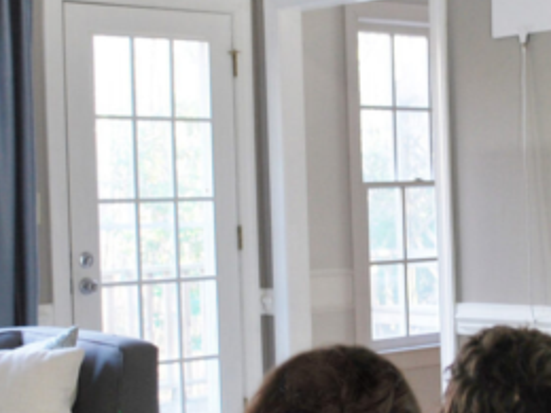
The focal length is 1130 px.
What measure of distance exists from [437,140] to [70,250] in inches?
61.9

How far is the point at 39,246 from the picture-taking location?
464 centimetres

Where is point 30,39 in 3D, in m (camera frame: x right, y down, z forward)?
(-0.95, -0.65, 4.47)

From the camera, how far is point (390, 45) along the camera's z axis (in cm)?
564

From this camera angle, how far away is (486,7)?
168 inches

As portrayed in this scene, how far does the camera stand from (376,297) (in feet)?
18.1

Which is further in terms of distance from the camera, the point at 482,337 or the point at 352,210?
the point at 352,210

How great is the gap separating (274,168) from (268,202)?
0.17m

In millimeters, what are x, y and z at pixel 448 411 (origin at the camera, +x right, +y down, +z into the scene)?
(183, 218, 1185)

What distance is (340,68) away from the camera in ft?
18.0

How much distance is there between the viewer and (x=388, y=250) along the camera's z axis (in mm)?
5554

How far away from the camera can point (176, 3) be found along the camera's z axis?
16.4 ft

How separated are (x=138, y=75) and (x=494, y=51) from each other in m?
1.57

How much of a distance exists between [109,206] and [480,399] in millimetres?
3798

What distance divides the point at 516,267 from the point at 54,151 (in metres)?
1.93

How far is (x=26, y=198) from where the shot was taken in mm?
4415

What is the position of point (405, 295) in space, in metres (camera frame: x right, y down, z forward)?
(0.65, 0.44, 5.57)

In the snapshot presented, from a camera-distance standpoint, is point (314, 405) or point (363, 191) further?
point (363, 191)

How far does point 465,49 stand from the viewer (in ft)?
14.3

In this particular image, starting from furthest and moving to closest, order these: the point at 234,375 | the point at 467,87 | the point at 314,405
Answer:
1. the point at 234,375
2. the point at 467,87
3. the point at 314,405

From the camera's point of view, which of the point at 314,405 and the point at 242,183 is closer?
the point at 314,405

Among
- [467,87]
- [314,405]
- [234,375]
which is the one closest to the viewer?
[314,405]

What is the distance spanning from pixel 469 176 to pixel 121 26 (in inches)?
64.2
